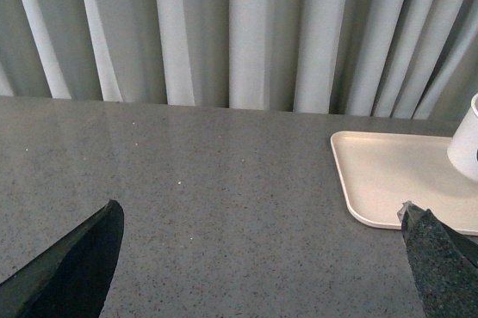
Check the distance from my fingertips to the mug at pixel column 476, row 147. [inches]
Around 15.6in, I'd say.
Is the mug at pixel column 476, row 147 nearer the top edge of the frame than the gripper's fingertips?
Yes.
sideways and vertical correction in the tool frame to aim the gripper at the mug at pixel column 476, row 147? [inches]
Go 10.8in right and 5.1in down.
